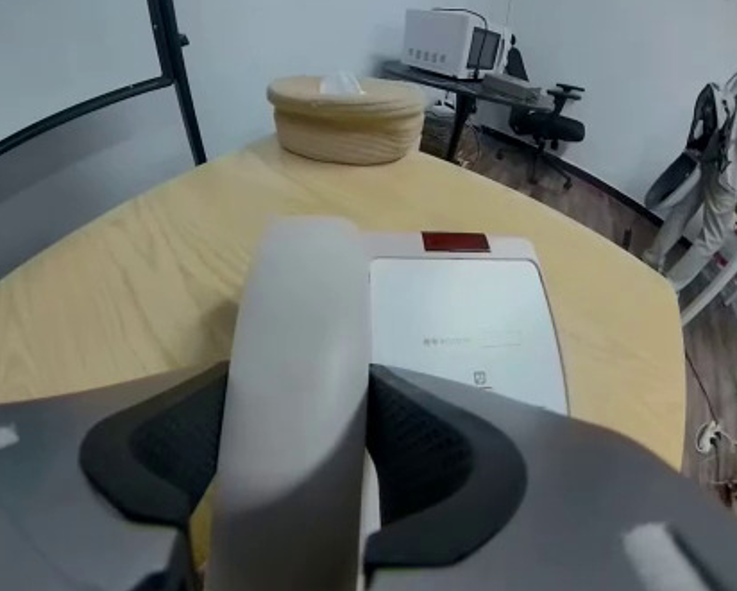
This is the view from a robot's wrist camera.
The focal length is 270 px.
**Estimate how far from the lens the point at (335, 369) is. I need it in centimetres.**
9.0

**The table at (74, 283) and the point at (335, 369): distance, in centimetres?**
27.5

**How far away does the point at (514, 76) sit from the point where this was shot, in centimetres?**
157.9

**Which has the larger depth value, the point at (117, 296) or the point at (369, 128)?**
point at (369, 128)

**I need the actual distance from the point at (215, 217) to the point at (117, 296), not the on-screen one. I need it in centimetres.**
12.3

